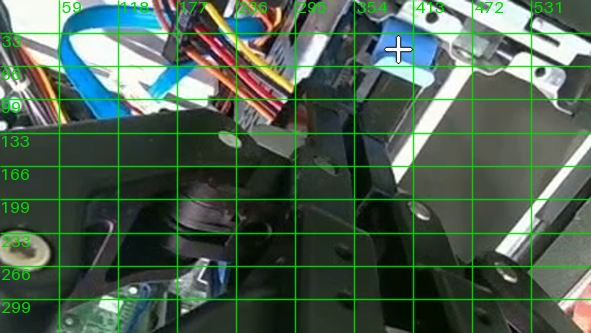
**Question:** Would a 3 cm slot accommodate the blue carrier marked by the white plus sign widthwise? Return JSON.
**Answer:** {"estimate": true}

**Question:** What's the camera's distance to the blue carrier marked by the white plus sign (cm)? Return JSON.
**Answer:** {"estimate_cm": 16.4}

